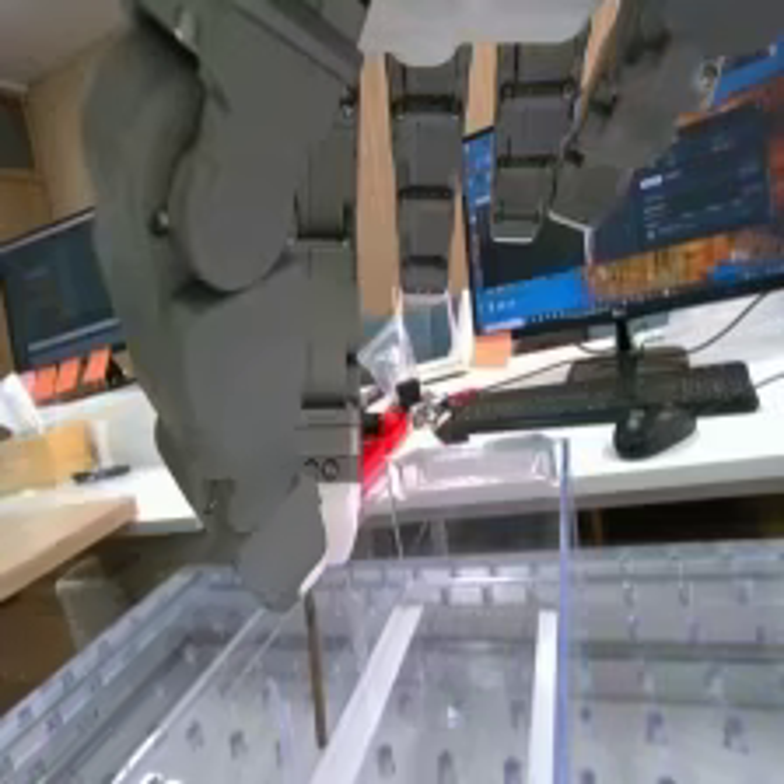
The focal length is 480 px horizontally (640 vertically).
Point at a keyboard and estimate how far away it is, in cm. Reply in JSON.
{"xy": [712, 390], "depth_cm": 63.4}
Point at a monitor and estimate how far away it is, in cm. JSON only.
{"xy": [57, 306], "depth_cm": 147.9}
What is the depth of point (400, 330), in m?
1.084
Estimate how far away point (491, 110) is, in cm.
248.4
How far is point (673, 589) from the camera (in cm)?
22.9
